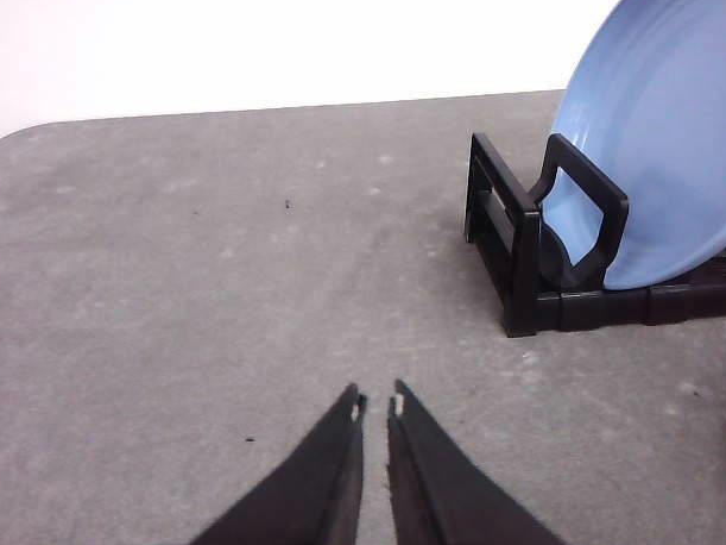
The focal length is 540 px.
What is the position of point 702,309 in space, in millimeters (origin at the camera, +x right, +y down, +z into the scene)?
(197, 22, 310)

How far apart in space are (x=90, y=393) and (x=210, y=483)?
9.8 centimetres

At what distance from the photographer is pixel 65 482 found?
9.67 inches

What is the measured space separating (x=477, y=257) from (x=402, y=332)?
0.100m

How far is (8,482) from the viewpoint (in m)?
0.247

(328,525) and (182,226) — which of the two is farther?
(182,226)

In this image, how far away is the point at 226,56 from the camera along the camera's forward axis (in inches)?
27.04

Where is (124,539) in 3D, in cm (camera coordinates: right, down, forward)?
(-9.6, 10.7, 22.0)

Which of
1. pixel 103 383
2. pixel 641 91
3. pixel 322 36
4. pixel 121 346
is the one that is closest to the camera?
pixel 103 383

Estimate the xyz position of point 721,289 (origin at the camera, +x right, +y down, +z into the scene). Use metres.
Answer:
(0.205, 0.010, 0.305)

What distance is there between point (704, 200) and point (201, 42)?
23.69 inches

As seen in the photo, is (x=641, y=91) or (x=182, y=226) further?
(x=182, y=226)

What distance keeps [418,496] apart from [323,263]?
31.2 centimetres

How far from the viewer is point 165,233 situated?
1.443ft

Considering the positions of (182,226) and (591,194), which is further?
(182,226)

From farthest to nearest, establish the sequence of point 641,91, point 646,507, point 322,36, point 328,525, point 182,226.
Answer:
point 322,36 > point 182,226 > point 641,91 > point 646,507 > point 328,525

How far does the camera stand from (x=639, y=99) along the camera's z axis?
1.155ft

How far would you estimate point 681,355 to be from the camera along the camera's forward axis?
29.0 centimetres

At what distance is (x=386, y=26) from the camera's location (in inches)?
26.54

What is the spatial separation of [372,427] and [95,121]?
0.625 meters

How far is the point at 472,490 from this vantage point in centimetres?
8.1

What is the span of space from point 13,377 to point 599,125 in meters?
0.405

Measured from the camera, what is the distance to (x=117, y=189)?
1.707ft
